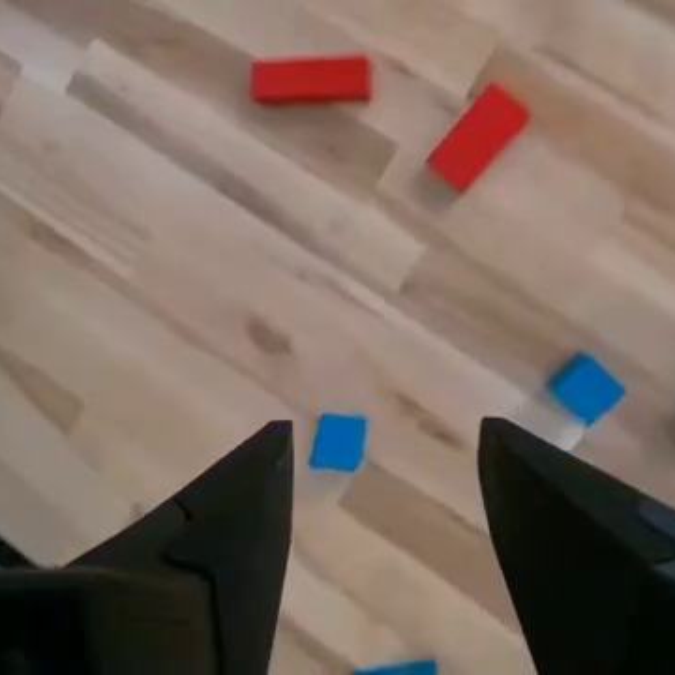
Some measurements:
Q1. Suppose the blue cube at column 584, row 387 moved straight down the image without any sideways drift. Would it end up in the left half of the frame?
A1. no

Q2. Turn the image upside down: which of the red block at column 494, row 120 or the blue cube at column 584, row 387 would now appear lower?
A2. the red block

